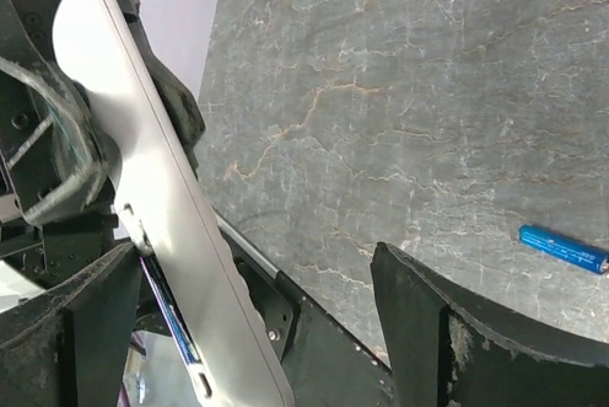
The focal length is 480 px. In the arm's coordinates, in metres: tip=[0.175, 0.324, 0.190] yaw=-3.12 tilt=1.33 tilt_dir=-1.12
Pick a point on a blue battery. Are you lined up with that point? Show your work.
Blue battery: at (588, 257)
Spot straight below the gripper: (255, 255)
Error right in the image ≈ 0.015 m
Error up in the image ≈ 0.003 m
Image right, in the arm's axes = (cos(yaw), sin(yaw)) = (cos(-3.12), sin(-3.12)) = (-1.000, -0.022)
Image up, in the arm's axes = (-sin(yaw), cos(yaw)) = (0.022, -1.000)
Move = error right × image right + error up × image up = 0.015 × (-1.000, -0.022) + 0.003 × (0.022, -1.000) = (-0.015, -0.003) m
Goal = tip + move = (0.175, 0.324) + (-0.015, -0.003) = (0.160, 0.321) m
Length of the move = √((-0.015)² + (-0.003)²) = 0.015 m
Lined up (within 0.02 m)? 0.015 < 0.02, so yes
